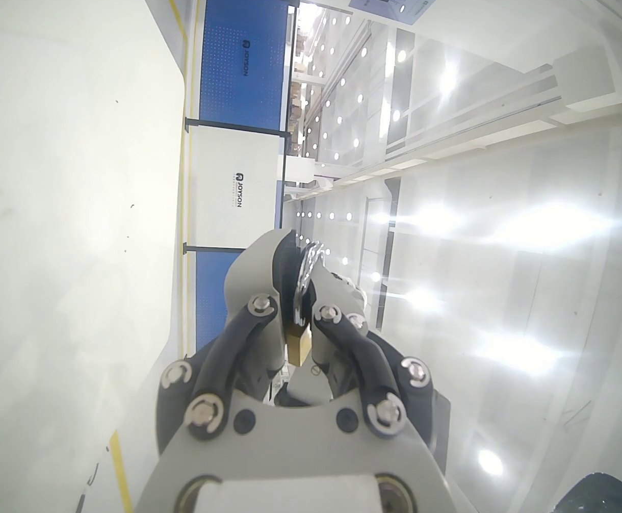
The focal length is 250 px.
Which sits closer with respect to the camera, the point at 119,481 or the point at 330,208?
the point at 119,481

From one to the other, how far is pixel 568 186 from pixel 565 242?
0.603 meters

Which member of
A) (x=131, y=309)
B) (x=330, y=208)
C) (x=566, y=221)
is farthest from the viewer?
(x=330, y=208)

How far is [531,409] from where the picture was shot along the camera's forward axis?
8.977ft

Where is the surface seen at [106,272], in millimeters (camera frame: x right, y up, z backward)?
(-248, -20, -280)

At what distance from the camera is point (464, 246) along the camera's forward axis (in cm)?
361.6

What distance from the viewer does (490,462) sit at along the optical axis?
123.70 inches

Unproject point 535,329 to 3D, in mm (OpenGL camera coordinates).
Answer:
(2580, -844, -2726)

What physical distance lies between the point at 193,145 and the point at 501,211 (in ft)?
12.815

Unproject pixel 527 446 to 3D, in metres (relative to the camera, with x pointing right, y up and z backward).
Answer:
(2.639, -2.309, -2.755)

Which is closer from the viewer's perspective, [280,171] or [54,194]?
[54,194]

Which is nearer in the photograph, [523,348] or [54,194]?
[54,194]

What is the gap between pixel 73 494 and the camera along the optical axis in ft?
0.732

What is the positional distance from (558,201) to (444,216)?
152.4 centimetres

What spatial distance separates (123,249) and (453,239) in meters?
4.279

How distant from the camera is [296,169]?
6.782 meters

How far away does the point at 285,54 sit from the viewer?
262.2 centimetres

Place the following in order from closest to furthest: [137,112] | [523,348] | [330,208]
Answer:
1. [137,112]
2. [523,348]
3. [330,208]

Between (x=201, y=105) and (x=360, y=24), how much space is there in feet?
18.436

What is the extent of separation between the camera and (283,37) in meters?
2.572

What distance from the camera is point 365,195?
6568 mm

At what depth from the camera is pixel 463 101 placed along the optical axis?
3.680m

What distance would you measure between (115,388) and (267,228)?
2740 millimetres
